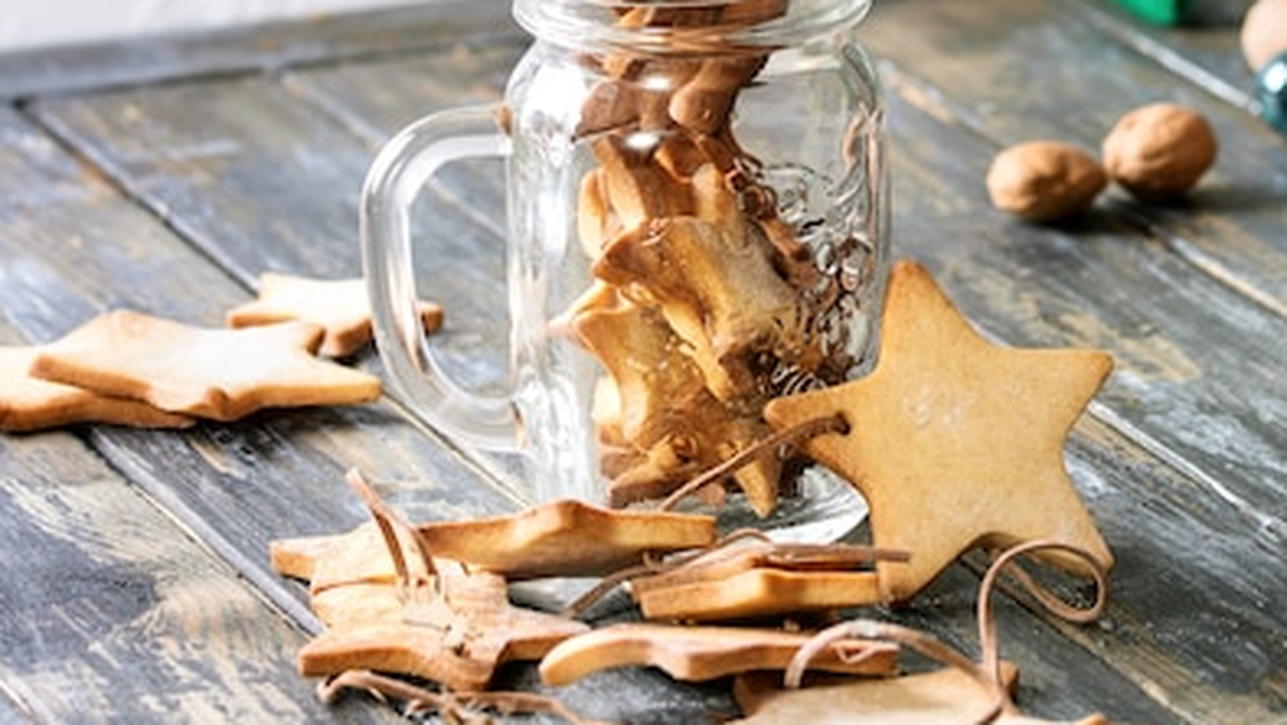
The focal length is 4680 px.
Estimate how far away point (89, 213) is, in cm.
116.9
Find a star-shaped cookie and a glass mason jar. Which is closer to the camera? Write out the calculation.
Star-shaped cookie: pixel (204, 367), depth ≈ 105.8 cm
Glass mason jar: pixel (664, 226), depth ≈ 95.7 cm
Comparison: 95.7 < 105.8
Closer: glass mason jar
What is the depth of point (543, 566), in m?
0.963
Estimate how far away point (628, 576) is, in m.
0.959
